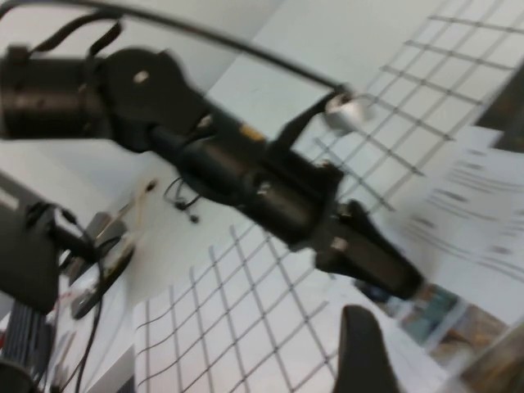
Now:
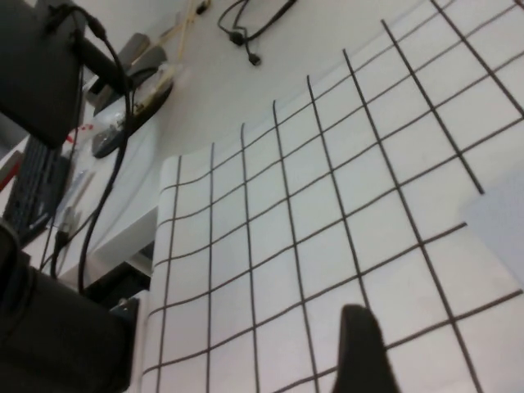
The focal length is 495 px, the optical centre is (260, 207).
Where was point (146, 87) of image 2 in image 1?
[113, 253]
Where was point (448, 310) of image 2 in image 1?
[325, 354]
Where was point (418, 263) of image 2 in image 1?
[308, 331]
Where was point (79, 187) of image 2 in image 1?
[63, 346]
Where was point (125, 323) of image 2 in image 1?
out of view
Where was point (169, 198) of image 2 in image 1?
[142, 333]
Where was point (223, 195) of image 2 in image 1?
[182, 322]
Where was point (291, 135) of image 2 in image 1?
[225, 268]
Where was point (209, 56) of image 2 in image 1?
[160, 222]
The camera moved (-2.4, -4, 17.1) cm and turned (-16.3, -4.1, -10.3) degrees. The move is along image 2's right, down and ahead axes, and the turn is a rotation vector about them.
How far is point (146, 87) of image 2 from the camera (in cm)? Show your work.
Same point in image 1: (113, 253)
Lens distortion: small
Without the rotation = (113, 253) rotated by (16.3, 4.1, 10.3) degrees = (155, 88)
Shift in x = 155 − 146 = 9 px, too small to triangulate
Depth by eye ≈ 75.0 cm
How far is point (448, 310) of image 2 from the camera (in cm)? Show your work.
Same point in image 1: (325, 354)
Lens distortion: small
Without the rotation = (325, 354) rotated by (16.3, 4.1, 10.3) degrees = (344, 222)
Shift in x = 344 − 448 = -104 px
Pixels from centre = 344 − 260 = 84 px
Depth = (focal length × move right − pixels from centre × move ahead) / shift = (495 × (-2.4) − 84 × 17.1) / (-104) = (-1188 − 1436.4) / (-104) = -2624.4 / (-104) = 25.2 cm
